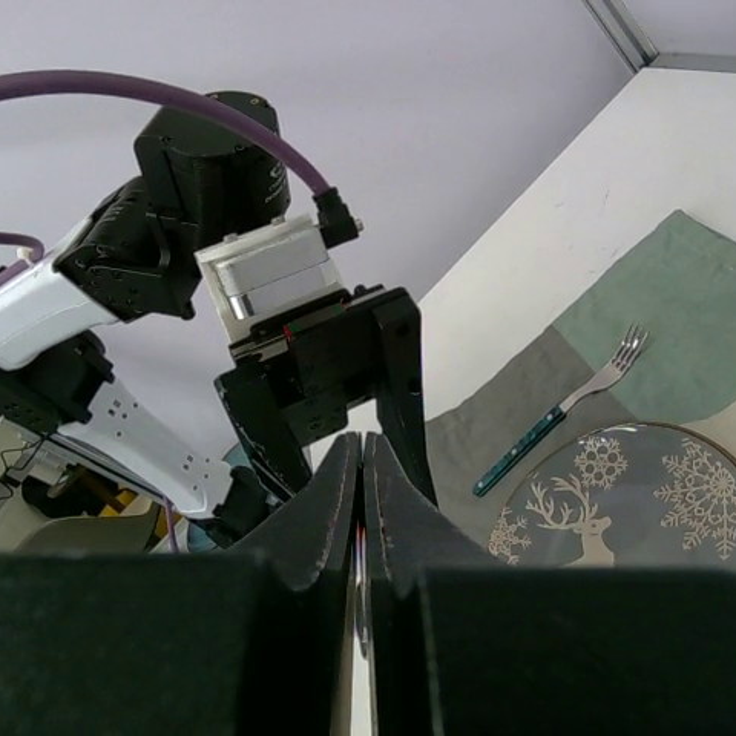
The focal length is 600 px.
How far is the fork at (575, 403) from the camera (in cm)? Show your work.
Physical span: about 20.6 cm
Edges: (486, 495), (646, 331)
Span in the image = sqrt((646 - 486)^2 + (495 - 331)^2) = 229 px
Distance = focal length * physical span / span in the image = 600 * 20.6 / 229 = 54.0 cm
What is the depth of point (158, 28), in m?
0.735
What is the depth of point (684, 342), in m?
0.487
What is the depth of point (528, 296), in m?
0.698
